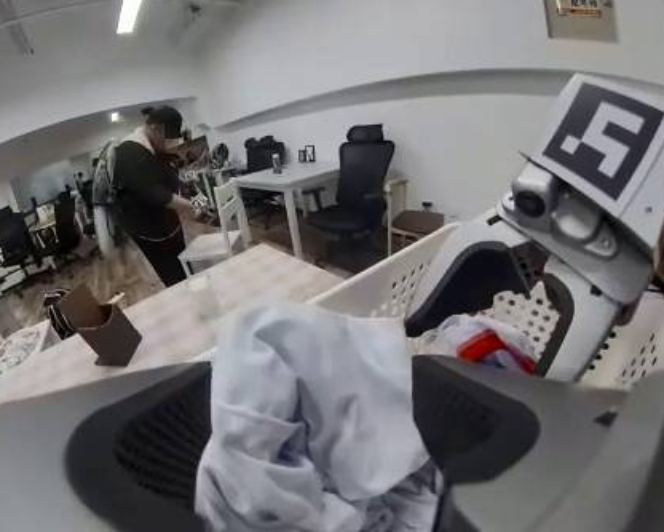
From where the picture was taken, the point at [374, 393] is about 15 centimeters away.
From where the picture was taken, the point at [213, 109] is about 321 centimeters away.
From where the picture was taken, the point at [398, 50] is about 140 centimeters away.
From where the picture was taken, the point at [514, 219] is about 13 centimeters away.
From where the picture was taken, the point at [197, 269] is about 167 centimeters away.
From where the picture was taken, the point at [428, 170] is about 190 centimeters away.
